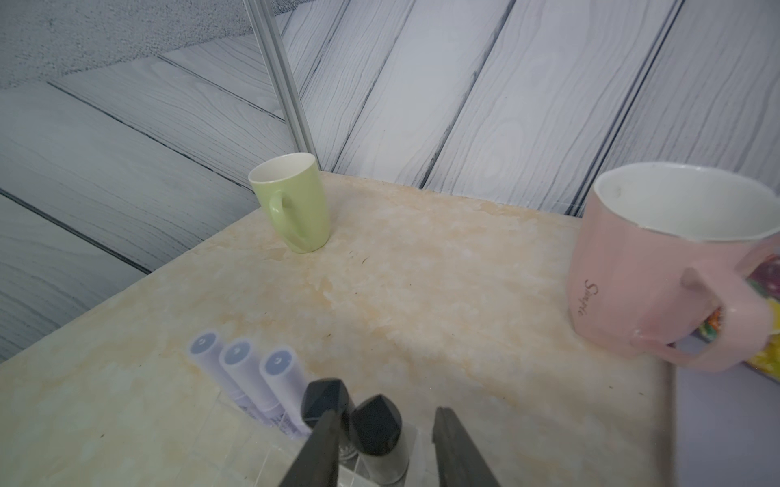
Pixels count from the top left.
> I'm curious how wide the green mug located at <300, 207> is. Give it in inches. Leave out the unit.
2.7
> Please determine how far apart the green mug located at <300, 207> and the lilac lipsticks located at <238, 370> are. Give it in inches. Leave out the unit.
8.5
